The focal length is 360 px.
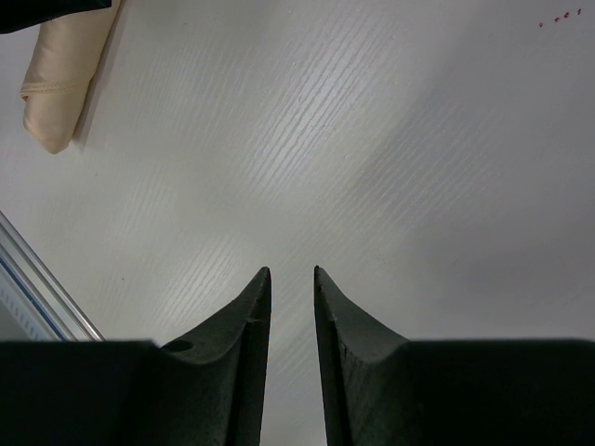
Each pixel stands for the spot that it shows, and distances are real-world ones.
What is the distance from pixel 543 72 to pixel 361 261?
4.94 inches

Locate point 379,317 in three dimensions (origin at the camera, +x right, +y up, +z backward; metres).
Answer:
(0.051, -0.056, -0.219)

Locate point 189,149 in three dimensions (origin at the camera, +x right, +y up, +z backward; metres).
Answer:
(-0.075, 0.052, -0.254)

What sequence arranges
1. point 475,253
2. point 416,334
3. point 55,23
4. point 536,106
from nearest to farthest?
point 536,106, point 475,253, point 416,334, point 55,23

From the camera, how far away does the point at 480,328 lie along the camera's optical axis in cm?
19.2

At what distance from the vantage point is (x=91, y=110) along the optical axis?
0.293 m

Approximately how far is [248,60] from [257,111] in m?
0.030

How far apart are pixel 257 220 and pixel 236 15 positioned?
0.124m

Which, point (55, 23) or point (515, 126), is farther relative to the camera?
point (55, 23)

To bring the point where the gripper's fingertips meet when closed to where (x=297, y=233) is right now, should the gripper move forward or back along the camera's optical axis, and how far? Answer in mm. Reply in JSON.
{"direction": "forward", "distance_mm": 81}

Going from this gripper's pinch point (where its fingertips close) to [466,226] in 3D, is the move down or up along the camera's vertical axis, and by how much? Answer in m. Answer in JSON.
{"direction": "up", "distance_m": 0.020}

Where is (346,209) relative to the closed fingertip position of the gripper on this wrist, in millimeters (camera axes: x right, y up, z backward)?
(31, 29, -61)

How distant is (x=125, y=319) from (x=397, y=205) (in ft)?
0.950

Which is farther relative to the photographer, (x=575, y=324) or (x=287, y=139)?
(x=287, y=139)

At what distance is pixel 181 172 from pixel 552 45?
0.224 m

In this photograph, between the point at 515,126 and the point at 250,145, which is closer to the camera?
the point at 515,126

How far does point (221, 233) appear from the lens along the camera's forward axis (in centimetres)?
26.1

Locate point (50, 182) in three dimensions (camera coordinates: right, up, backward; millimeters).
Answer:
(-239, 40, -350)

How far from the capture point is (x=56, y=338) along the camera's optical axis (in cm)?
42.4

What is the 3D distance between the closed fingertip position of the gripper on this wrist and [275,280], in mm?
103

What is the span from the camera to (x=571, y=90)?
5.82 inches

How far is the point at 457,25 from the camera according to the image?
0.161 m

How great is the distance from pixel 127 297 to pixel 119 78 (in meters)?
0.193

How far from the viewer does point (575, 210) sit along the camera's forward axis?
15.8 centimetres

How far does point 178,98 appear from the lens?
0.246m

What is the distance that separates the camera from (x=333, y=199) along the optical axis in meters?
0.213

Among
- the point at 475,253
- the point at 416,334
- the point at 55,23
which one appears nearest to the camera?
the point at 475,253
